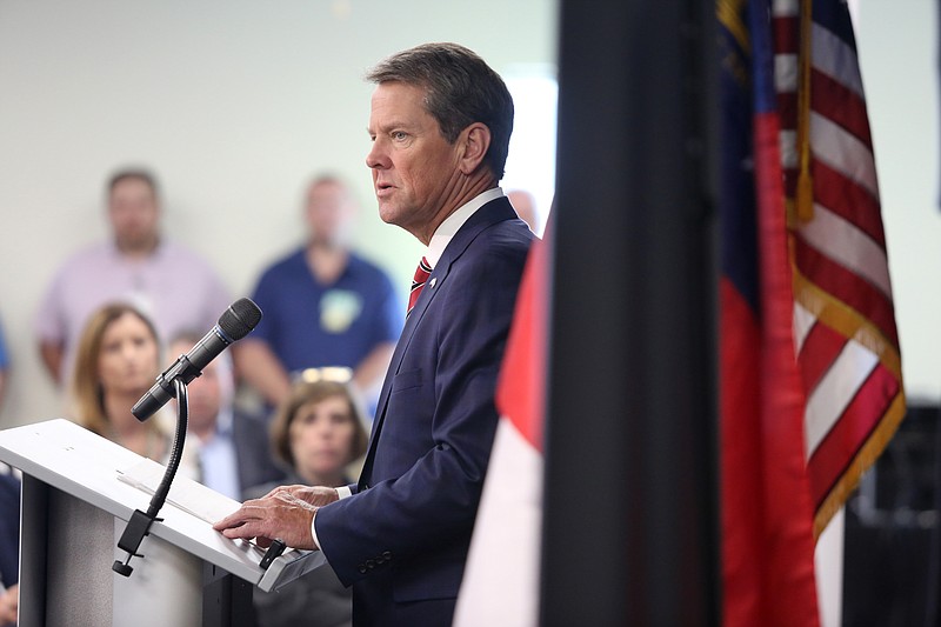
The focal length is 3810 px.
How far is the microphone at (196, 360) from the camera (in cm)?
462.5
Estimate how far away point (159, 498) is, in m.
4.524
